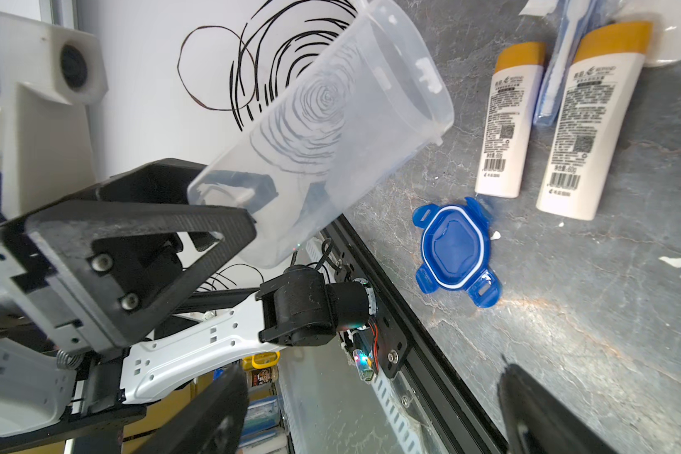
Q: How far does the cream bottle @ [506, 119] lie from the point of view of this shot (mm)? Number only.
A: 236
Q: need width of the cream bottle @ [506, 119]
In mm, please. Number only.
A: 37
